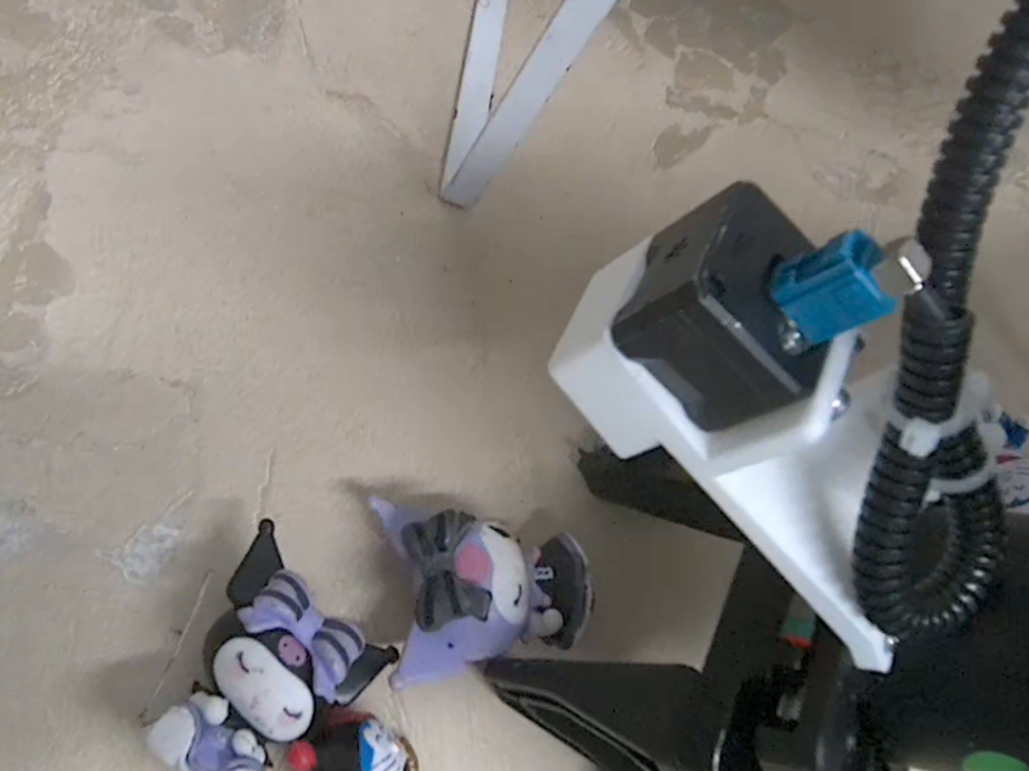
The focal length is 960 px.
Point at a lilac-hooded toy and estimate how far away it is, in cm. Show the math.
Location: (500, 593)
Endpoints: (416, 588), (585, 566)
Size in pixels = sqrt((585 - 416)^2 + (588 - 566)^2) = 170 px
Actual size: about 4.9 cm
Distance = focal length * actual size / size in pixels = 960 * 4.9 / 170 = 27.7 cm
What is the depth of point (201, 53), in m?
0.327
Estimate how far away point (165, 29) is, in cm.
32.6
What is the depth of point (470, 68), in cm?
35.7
